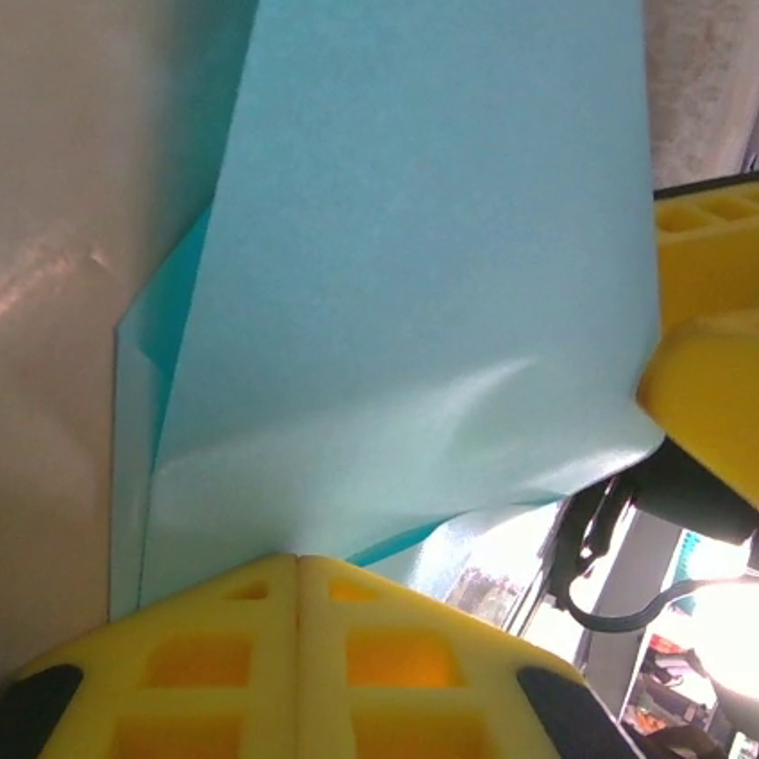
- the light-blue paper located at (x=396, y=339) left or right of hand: right
